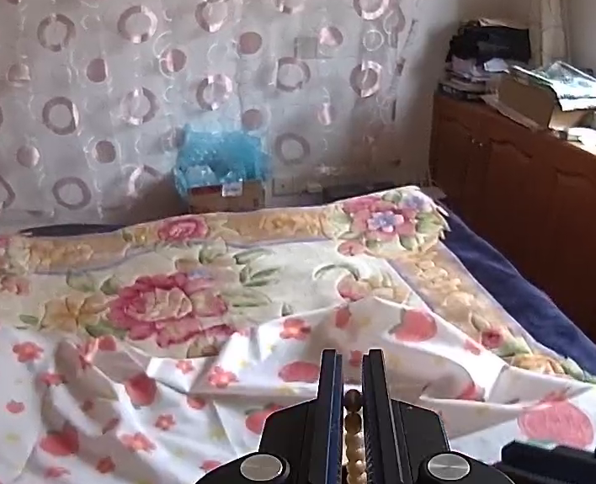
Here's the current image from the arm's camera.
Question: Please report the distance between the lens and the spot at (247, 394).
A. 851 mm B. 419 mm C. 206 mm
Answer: A

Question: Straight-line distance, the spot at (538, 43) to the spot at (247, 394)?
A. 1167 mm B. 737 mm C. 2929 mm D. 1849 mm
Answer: D

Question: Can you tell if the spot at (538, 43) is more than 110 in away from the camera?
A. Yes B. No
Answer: B

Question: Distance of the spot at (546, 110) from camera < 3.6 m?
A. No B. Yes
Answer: B

